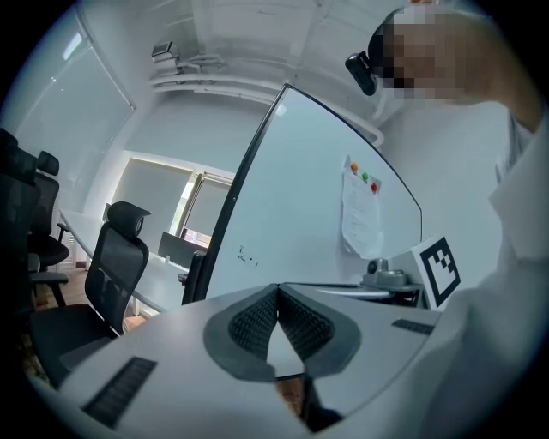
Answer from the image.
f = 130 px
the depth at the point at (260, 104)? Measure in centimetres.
134.3 cm
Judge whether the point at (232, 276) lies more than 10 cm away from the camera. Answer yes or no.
Yes
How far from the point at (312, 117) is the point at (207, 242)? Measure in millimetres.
1393 mm
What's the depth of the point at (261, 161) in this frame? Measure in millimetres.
262 mm
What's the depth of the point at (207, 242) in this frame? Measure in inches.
50.6 in
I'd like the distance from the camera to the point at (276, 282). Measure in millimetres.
251 mm
